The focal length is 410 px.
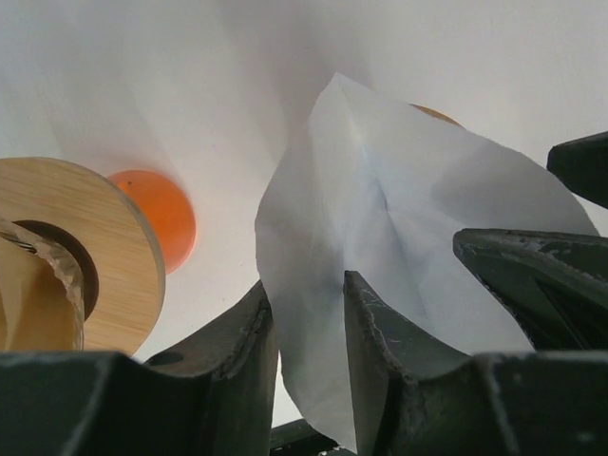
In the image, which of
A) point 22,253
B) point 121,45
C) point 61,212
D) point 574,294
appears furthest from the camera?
point 121,45

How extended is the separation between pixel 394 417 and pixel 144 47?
33.4cm

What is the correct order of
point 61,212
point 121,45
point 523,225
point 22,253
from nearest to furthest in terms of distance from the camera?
1. point 523,225
2. point 22,253
3. point 61,212
4. point 121,45

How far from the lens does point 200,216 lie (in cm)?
34.2

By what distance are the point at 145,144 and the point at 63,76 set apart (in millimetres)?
78

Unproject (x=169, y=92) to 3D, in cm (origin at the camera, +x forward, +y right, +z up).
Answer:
(32.2, -10.5, 10.6)

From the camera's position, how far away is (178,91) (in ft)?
1.05

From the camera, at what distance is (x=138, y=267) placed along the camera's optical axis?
0.20 metres

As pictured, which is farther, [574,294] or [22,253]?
[22,253]

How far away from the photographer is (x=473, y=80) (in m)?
0.32

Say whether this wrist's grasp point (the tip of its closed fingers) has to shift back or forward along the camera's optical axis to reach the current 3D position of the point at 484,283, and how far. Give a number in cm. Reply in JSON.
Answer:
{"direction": "back", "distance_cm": 2.4}

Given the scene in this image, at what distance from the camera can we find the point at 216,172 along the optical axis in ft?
1.10

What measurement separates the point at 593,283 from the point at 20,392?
9.2 cm

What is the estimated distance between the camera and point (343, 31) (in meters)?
0.31

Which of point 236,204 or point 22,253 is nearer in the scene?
point 22,253

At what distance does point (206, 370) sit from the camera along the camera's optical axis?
0.06 m

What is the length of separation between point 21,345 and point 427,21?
1.069 ft

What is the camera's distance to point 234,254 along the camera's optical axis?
34.9 cm

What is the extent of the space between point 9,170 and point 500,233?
0.21 metres

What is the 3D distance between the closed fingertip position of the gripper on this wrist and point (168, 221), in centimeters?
18.1

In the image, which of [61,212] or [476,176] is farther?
[61,212]

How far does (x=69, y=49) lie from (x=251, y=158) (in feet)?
0.52

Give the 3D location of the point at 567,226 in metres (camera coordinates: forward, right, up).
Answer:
(0.111, 0.074, 0.000)

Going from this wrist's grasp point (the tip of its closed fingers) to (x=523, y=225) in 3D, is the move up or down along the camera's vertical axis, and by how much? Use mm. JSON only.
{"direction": "up", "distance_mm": 19}

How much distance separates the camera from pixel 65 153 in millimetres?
330

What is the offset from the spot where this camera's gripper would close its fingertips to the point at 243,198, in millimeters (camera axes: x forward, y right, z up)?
(190, -53, 43)

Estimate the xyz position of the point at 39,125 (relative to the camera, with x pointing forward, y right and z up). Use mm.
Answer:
(325, -208, 80)
